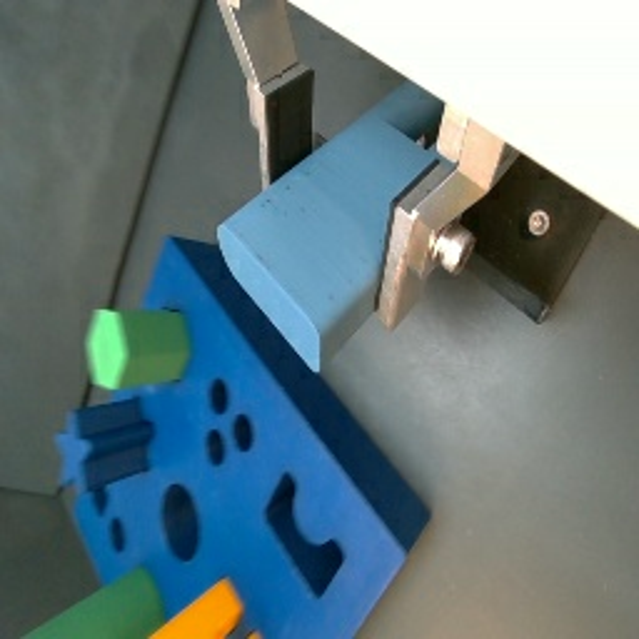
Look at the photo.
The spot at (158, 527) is 4.9 cm above the table.
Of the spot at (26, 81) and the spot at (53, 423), the spot at (26, 81) is higher.
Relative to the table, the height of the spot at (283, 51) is 12.8 cm.
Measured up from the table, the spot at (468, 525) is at 0.0 cm.
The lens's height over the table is 24.2 cm.
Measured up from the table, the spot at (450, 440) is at 0.0 cm.
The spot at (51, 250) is 5.2 cm above the table.
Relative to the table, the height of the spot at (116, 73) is 4.1 cm.
